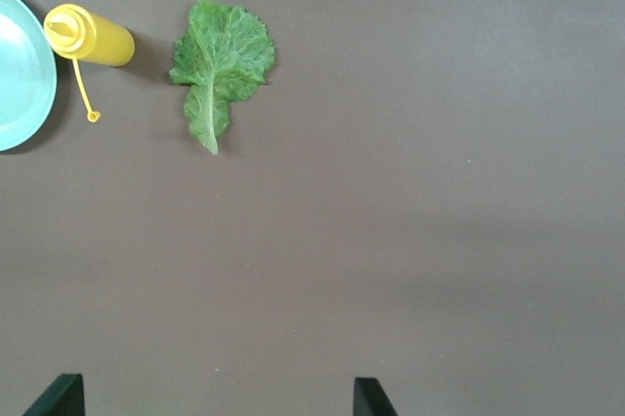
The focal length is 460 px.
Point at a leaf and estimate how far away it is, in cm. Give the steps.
Location: (225, 51)
Opposite edges: (184, 109), (249, 13)
Apparent size = √((249 − 184)² + (109 − 13)²) = 116 px
Physical size ≈ 13.5 cm
Depth = focal length × physical size / apparent size = 460 × 13.5 / 116 = 53.5 cm
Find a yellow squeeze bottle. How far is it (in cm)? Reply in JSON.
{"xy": [77, 33], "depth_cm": 40.9}
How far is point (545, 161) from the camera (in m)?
0.580
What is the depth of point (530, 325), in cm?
64.5
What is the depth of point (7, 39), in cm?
54.8
